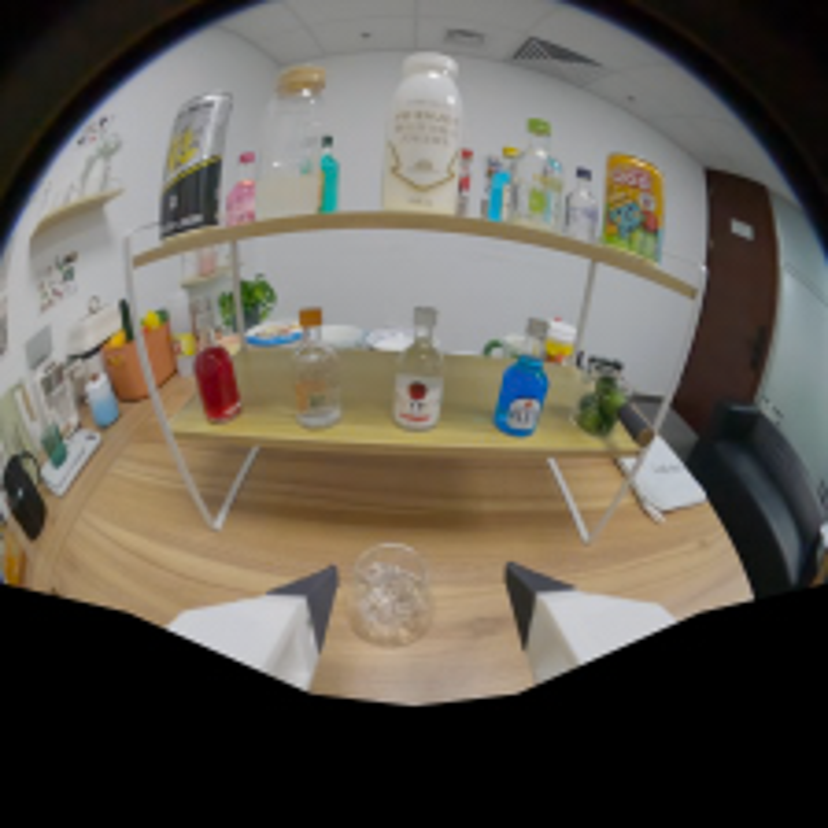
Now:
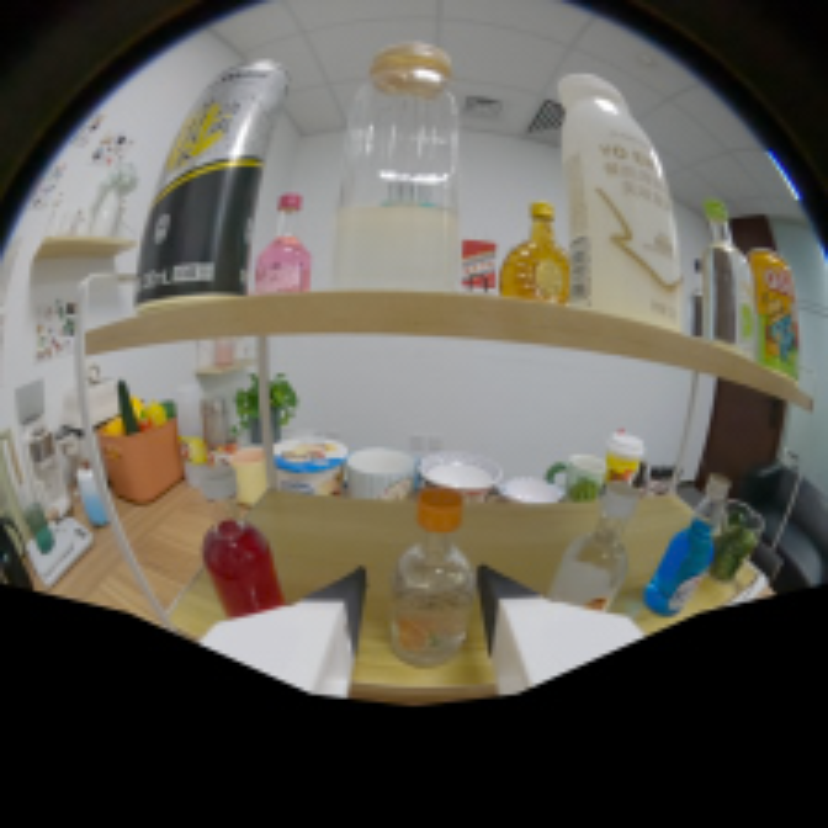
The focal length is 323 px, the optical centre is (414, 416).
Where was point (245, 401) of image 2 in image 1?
[227, 301]
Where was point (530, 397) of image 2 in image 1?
[503, 291]
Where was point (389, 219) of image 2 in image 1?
[274, 186]
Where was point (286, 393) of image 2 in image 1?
[265, 291]
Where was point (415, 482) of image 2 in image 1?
[362, 348]
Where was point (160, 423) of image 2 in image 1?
[156, 327]
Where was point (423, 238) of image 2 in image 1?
[289, 191]
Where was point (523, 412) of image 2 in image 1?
[495, 305]
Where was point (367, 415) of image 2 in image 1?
[344, 307]
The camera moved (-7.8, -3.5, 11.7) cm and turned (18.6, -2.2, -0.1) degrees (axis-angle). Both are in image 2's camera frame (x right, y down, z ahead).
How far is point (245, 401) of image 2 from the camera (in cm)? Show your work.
In image 1: (227, 301)
Lens distortion: too large to triangulate
Estimated depth ≈ 121.2 cm
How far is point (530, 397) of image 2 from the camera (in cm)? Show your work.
In image 1: (503, 291)
Lens distortion: too large to triangulate
Estimated depth ≈ 194.4 cm
